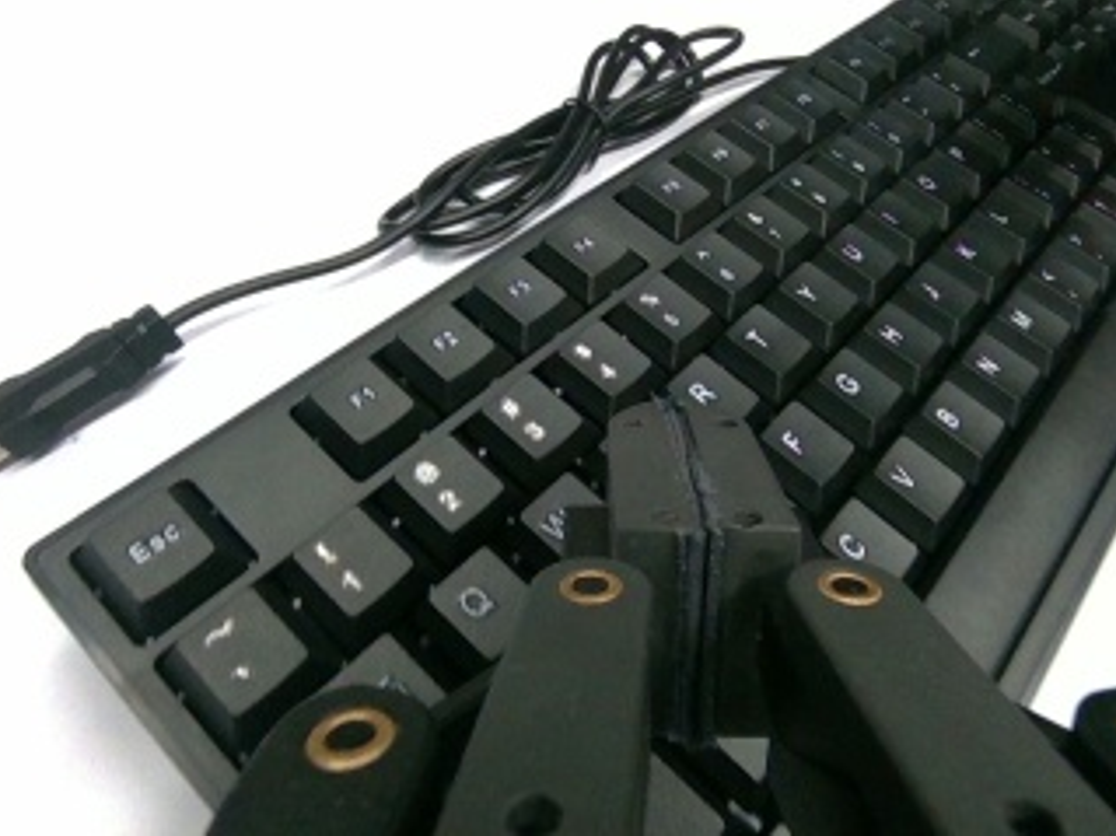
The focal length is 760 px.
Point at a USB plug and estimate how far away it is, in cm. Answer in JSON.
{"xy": [68, 390], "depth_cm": 13.6}
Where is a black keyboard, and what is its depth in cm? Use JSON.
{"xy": [911, 267], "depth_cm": 17.4}
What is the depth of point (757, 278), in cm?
15.9
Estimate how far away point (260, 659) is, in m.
0.10
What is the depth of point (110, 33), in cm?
21.2
